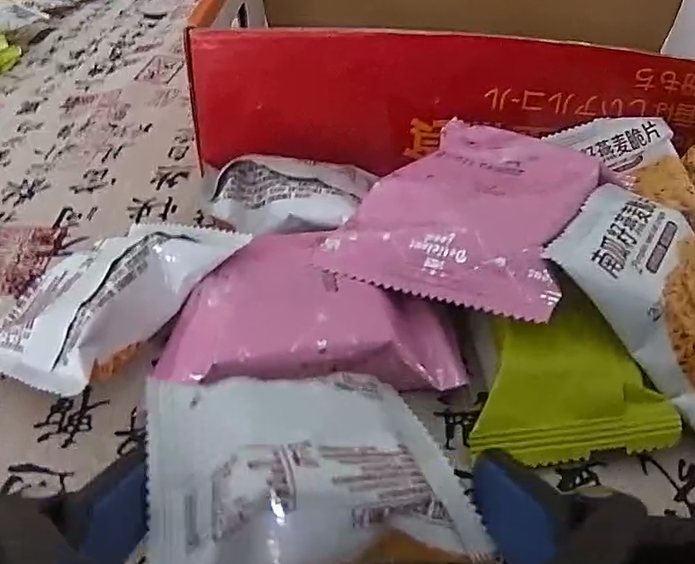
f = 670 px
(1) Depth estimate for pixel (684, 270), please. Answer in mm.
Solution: 175
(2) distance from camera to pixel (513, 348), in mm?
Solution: 174
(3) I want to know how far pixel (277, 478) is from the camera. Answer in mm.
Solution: 128
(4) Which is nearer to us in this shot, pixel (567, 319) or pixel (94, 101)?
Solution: pixel (567, 319)
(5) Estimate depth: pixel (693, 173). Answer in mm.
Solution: 237
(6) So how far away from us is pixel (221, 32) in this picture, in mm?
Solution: 241
